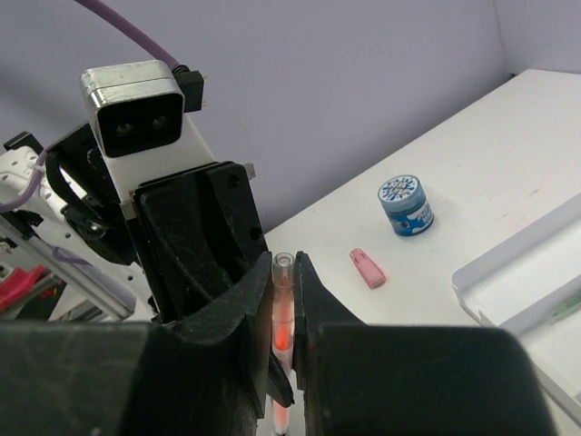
Operator: Depth reading at the surface at x=549, y=74? Reply in plain English.
Robot: 67.6 cm, roughly.
Operator: Work out how far the surface at x=403, y=82 is from the camera's viewpoint. Reply in plain English.
Robot: It's 73.8 cm away.
Operator: depth check: the surface at x=127, y=187 vs the surface at x=107, y=91, which is farther
Reply in plain English.
Robot: That would be the surface at x=127, y=187.
Operator: Which one is deeper in the image, the surface at x=52, y=112 or the surface at x=235, y=231? Reply in plain English.
Robot: I think the surface at x=52, y=112.
Operator: Determine the distance from the surface at x=107, y=91 to the surface at x=235, y=231. Reply in plain English.
Robot: Approximately 9.0 cm.
Operator: Could you check if the surface at x=271, y=20 is closer to the camera than 40 cm? (yes/no)
Robot: No
Operator: Find the real distance, not the image one, between the surface at x=271, y=20 and the surface at x=52, y=112. Reply in plain English.
Robot: Around 41.0 cm, point to point.
Operator: How far apart, point to point, are the surface at x=549, y=74 and the surface at x=403, y=82? Reply in plain English.
Robot: The distance is about 27.1 cm.
